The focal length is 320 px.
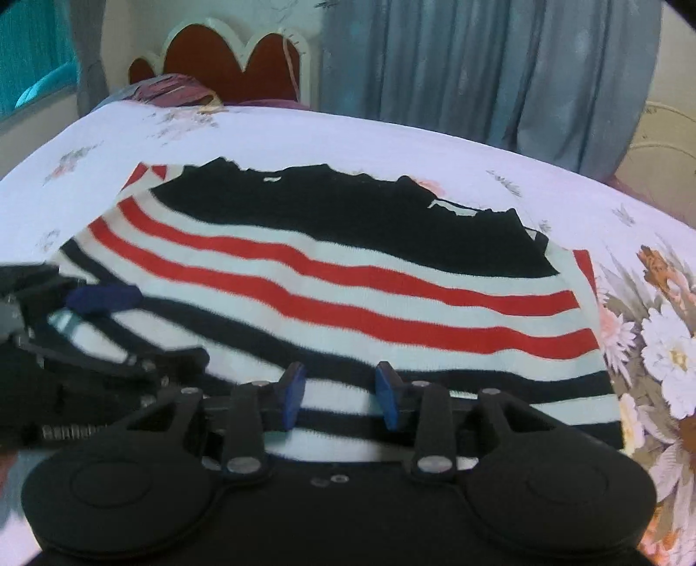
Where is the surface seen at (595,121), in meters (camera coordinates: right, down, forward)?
(1.045, -0.719, 0.878)

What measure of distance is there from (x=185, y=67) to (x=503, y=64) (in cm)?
166.1

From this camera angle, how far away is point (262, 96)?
1418mm

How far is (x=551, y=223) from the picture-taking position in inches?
11.94

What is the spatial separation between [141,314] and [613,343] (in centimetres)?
35.0

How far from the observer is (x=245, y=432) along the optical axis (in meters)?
0.068

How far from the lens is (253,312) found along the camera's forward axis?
0.586 feet

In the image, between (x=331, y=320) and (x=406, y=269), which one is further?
(x=406, y=269)

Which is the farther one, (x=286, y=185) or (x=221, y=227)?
(x=286, y=185)

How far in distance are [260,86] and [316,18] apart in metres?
0.469

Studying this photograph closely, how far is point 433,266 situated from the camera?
0.221 m

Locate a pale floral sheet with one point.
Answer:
(670, 348)

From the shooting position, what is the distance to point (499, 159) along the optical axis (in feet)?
1.339

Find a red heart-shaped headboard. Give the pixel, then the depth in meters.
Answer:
[235,61], 1.309 meters

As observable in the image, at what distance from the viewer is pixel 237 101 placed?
4.769ft

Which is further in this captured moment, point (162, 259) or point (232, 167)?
point (232, 167)

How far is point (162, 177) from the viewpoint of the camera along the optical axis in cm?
29.9

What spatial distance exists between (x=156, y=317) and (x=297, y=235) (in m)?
0.117

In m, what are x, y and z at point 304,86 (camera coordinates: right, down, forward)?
(-0.186, -1.026, 1.347)
